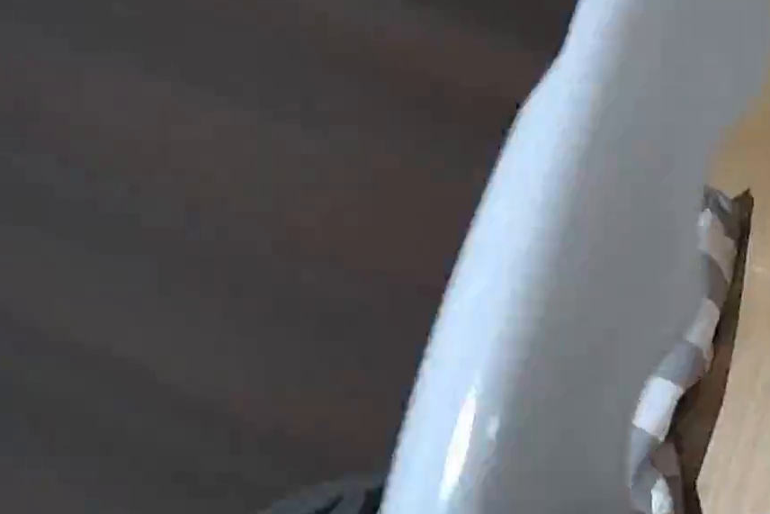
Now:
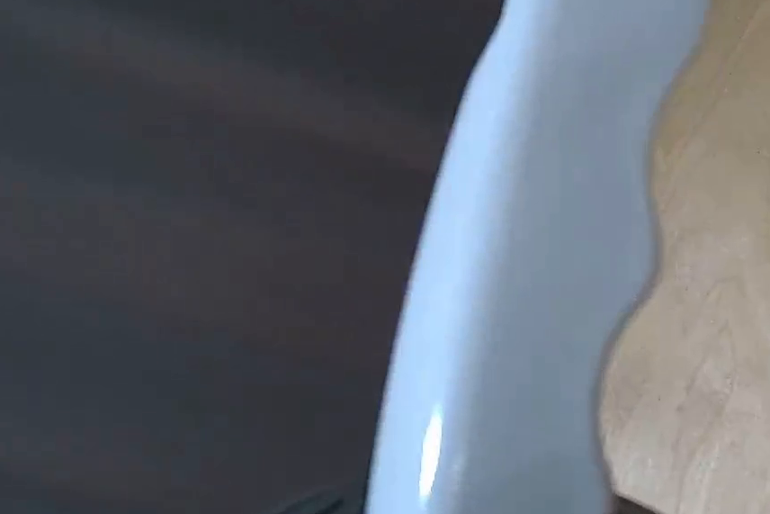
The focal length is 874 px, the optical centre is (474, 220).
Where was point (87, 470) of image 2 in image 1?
[222, 378]
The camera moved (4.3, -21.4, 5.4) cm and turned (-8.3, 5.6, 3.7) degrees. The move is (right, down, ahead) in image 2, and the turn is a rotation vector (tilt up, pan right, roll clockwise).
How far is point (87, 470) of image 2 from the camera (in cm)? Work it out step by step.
Same point in image 1: (222, 378)
Lens distortion: too large to triangulate
Depth ≈ 93.4 cm
